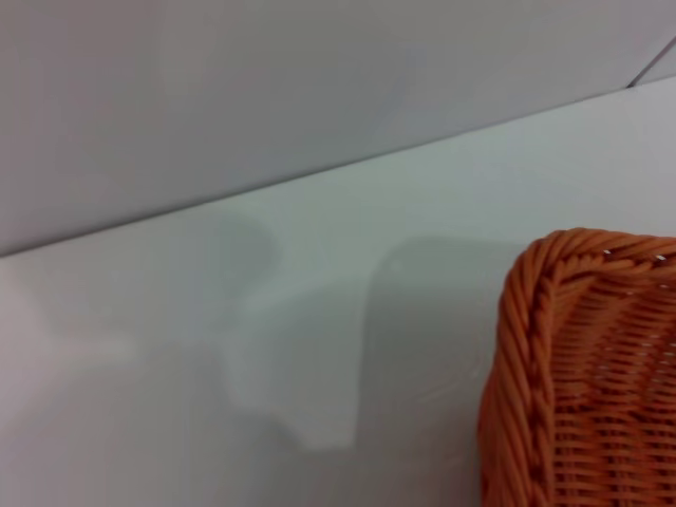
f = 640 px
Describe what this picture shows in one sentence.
An orange woven basket, partly cut off at the right, sits on a plain white surface in front of a pale upright panel.

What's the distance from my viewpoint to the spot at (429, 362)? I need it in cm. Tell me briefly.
About 27.3 centimeters.

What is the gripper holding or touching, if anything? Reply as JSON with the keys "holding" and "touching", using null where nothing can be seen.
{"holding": null, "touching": null}

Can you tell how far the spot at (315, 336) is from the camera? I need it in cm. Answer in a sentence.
It's roughly 26.8 centimeters from the lens.

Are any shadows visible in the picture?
Yes, there are soft shadows in the picture.

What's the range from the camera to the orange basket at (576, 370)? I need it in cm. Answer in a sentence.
It's 26.8 centimeters away.

